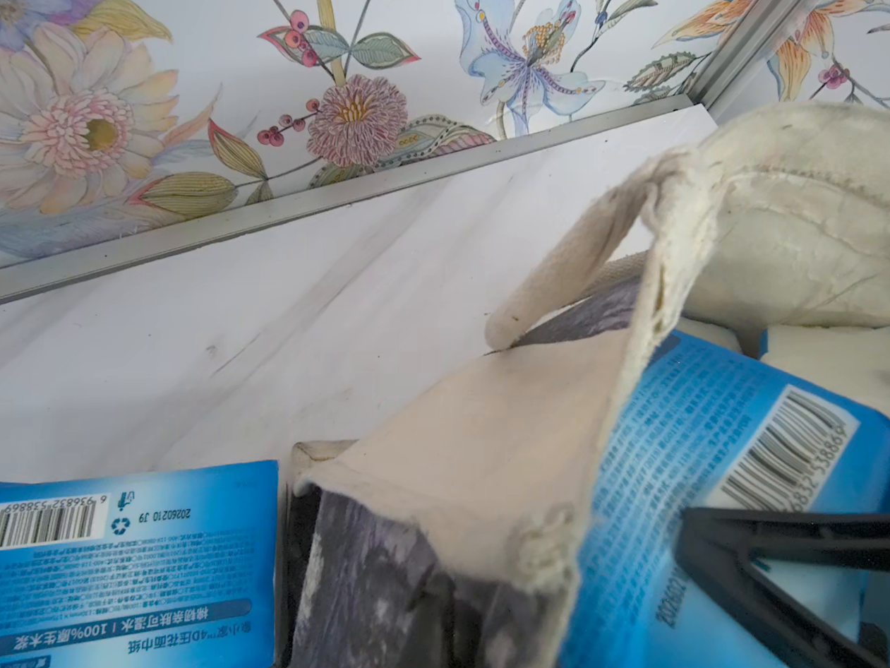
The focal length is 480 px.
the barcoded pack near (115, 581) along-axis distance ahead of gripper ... 0.086 m
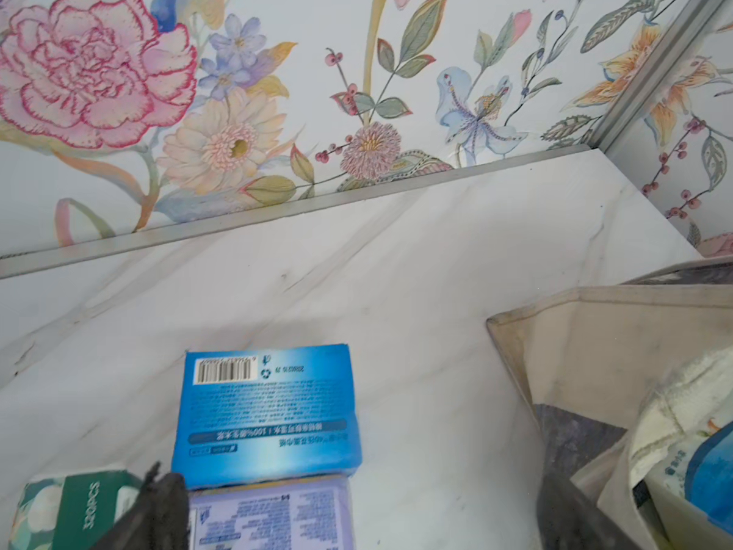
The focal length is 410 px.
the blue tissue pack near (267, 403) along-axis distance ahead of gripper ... 0.168 m
